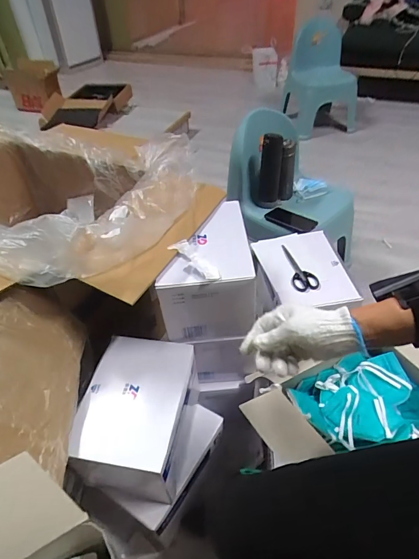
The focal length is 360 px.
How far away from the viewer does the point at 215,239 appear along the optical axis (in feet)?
2.68

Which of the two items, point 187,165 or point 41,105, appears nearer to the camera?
point 187,165

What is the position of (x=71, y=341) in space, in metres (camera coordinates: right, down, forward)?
(-0.284, 0.128, 0.750)

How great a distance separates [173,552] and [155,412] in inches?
15.07

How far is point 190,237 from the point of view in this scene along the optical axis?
79.7 cm

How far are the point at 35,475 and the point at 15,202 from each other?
101.4cm

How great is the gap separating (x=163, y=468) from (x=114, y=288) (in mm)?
325

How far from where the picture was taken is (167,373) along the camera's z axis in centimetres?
75.3

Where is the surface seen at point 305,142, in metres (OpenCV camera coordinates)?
(0.623, -0.887, 2.370)

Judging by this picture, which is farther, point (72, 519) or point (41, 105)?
point (41, 105)

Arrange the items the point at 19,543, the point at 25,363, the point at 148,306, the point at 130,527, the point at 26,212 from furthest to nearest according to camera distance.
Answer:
the point at 26,212 > the point at 148,306 > the point at 130,527 > the point at 25,363 > the point at 19,543

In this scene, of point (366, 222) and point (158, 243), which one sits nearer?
point (158, 243)

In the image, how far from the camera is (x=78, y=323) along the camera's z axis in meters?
0.81

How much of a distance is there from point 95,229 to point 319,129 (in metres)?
2.39

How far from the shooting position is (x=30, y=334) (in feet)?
2.21

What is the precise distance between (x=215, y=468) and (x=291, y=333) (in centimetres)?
65.1

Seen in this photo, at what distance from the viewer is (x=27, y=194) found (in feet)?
4.03

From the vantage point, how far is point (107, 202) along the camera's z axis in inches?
45.56

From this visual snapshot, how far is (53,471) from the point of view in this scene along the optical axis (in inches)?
22.84

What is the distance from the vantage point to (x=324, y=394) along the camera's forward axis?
0.77 m

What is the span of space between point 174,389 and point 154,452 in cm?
12.3

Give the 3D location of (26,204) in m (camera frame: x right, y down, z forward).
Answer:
(-0.618, -0.253, 1.233)

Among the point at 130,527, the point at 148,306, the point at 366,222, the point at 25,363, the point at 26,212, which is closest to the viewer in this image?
the point at 25,363
